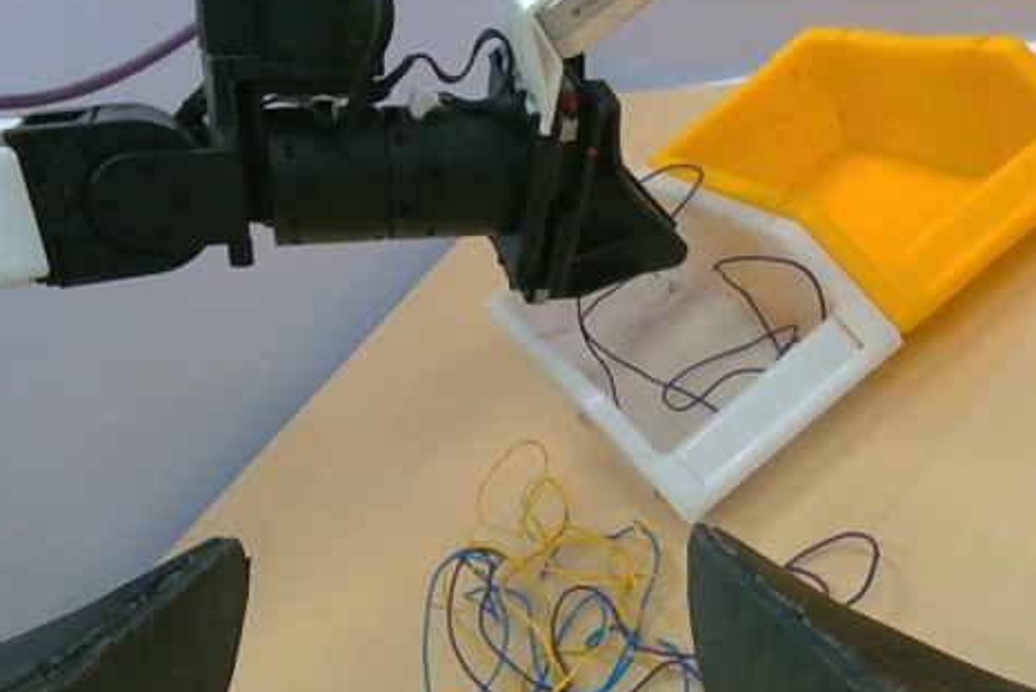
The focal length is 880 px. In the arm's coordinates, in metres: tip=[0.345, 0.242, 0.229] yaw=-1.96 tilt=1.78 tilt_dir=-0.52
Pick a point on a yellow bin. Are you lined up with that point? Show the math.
Yellow bin: pixel (919, 152)
Spot straight below the gripper: below the picture
Offset right in the picture ≈ 0.166 m
Offset up in the picture ≈ 0.354 m
Picture right, in the arm's axes = (cos(yaw), sin(yaw)) = (cos(-1.96), sin(-1.96)) = (-0.379, -0.925)
Picture up, in the arm's axes = (-sin(yaw), cos(yaw)) = (0.925, -0.379)
Move = offset right × picture right + offset up × picture up = 0.166 × (-0.379, -0.925) + 0.354 × (0.925, -0.379) = (0.265, -0.288) m
New position = tip + move = (0.345, 0.242) + (0.265, -0.288) = (0.610, -0.046) m
Length of the move = √(0.265² + (-0.288)²) = 0.391 m
Lined up (within 0.02 m)? 0.391 ≥ 0.02, so no
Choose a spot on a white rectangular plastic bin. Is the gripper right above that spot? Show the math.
White rectangular plastic bin: pixel (672, 325)
Spot straight below the gripper: below the picture
Offset right in the picture ≈ 0.010 m
Offset up in the picture ≈ 0.340 m
Picture right, in the arm's axes = (cos(yaw), sin(yaw)) = (cos(-1.96), sin(-1.96)) = (-0.379, -0.925)
Picture up, in the arm's axes = (-sin(yaw), cos(yaw)) = (0.925, -0.379)
Move = offset right × picture right + offset up × picture up = 0.010 × (-0.379, -0.925) + 0.340 × (0.925, -0.379) = (0.311, -0.138) m
New position = tip + move = (0.345, 0.242) + (0.311, -0.138) = (0.656, 0.104) m
Length of the move = √(0.311² + (-0.138)²) = 0.340 m
Lined up (within 0.02 m)? 0.340 ≥ 0.02, so no
